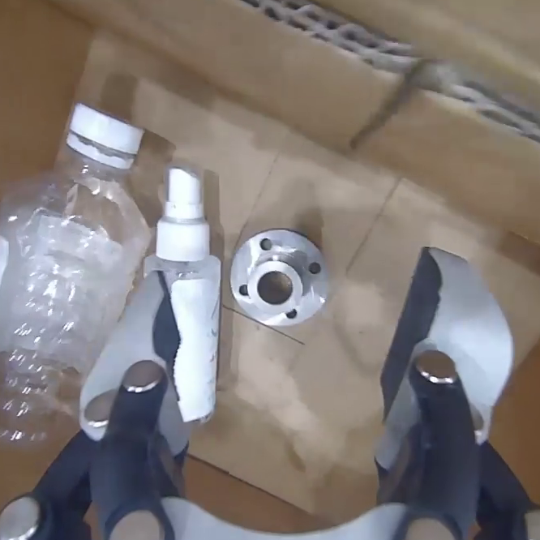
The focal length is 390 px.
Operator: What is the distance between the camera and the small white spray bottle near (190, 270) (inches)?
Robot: It's roughly 7.6in from the lens.
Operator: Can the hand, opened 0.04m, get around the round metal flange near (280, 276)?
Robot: No
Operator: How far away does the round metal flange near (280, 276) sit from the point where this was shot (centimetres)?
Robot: Depth: 21.3cm.
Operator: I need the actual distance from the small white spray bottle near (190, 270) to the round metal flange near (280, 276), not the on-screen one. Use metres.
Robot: Approximately 0.048m.
